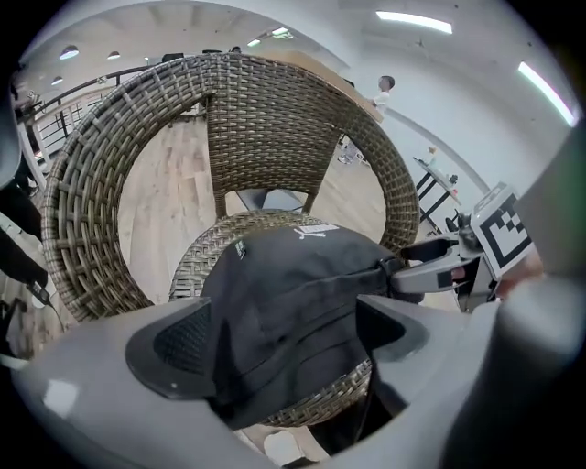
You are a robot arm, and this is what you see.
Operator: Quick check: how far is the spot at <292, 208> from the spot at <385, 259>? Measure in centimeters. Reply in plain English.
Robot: The spot at <292, 208> and the spot at <385, 259> sit about 79.6cm from each other.
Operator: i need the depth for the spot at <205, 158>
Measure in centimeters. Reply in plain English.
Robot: From the lens, the spot at <205, 158> is about 102.1cm away.
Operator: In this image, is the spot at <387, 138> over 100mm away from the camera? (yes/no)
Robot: yes
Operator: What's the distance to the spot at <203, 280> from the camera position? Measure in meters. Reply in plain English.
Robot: The camera sees the spot at <203, 280> at a depth of 0.188m.
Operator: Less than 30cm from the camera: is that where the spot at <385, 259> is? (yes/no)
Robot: yes
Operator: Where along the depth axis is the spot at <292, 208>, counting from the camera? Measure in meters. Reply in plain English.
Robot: The camera sees the spot at <292, 208> at a depth of 0.942m.
